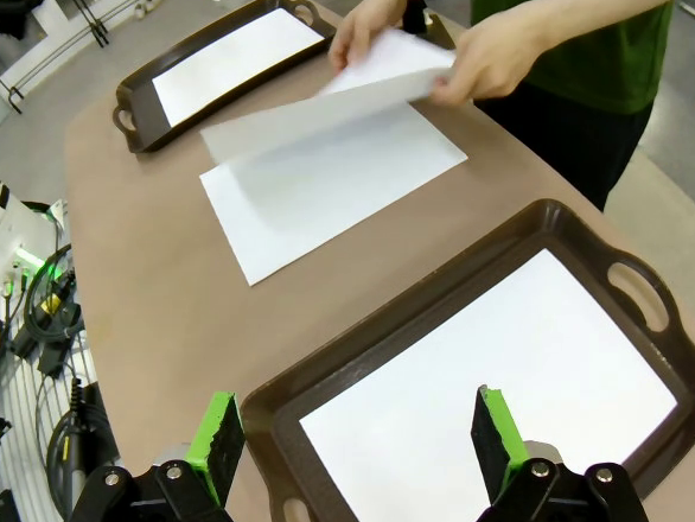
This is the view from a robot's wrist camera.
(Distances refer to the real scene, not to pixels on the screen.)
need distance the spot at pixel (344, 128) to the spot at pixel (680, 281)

Roughly 128.1 cm in a straight line.

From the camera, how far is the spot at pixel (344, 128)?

Close to 55.6 cm.

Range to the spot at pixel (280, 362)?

It's about 41.8 cm away.

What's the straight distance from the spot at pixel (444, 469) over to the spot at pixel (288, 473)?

Around 13.8 cm, point to point.

